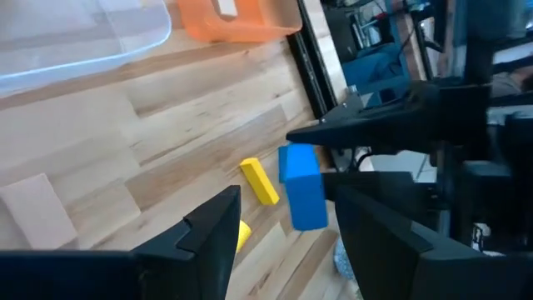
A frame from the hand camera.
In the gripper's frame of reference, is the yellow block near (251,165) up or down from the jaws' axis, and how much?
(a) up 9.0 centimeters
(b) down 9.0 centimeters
(b)
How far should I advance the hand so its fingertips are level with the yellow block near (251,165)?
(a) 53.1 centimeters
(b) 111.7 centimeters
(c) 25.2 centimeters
(c)
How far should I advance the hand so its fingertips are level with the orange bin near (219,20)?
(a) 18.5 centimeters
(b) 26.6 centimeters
(b)
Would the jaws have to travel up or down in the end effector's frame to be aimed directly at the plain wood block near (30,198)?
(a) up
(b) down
(b)
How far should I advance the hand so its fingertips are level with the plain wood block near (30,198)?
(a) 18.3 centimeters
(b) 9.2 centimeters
(b)
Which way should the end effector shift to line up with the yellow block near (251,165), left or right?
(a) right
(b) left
(b)
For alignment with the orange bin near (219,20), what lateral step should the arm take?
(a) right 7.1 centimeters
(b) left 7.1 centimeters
(b)
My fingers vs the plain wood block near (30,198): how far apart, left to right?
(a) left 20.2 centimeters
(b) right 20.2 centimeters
(a)
